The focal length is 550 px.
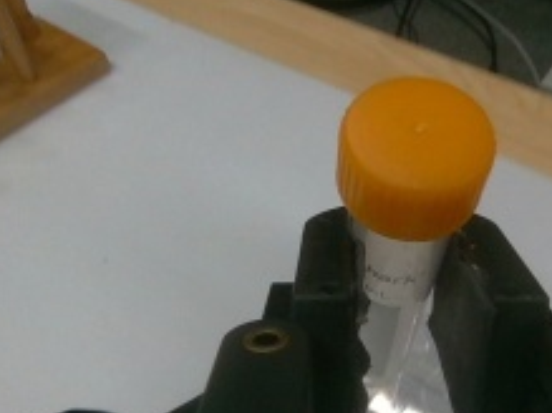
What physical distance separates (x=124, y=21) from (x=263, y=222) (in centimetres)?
20.9

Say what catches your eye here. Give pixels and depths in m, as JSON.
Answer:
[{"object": "orange-capped tube", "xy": [412, 210], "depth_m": 0.069}]

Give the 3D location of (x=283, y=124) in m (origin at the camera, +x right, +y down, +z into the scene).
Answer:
(0.005, -0.047, 0.320)

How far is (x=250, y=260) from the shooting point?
0.850 feet

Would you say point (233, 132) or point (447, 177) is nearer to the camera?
point (447, 177)

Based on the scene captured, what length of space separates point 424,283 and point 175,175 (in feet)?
0.735

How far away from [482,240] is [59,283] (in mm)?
216

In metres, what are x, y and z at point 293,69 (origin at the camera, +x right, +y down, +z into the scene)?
(0.014, -0.096, 0.387)

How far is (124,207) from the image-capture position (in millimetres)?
286

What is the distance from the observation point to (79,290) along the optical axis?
0.255 m

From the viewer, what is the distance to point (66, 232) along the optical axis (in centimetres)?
27.8

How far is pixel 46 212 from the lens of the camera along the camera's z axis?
0.940ft

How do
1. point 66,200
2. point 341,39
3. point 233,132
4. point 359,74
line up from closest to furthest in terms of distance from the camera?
point 66,200, point 233,132, point 359,74, point 341,39

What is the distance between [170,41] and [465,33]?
4.241 ft

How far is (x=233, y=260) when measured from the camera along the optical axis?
260 mm

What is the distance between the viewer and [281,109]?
0.329m

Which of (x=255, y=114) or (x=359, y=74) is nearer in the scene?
(x=255, y=114)

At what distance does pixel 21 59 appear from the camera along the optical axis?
1.060 ft
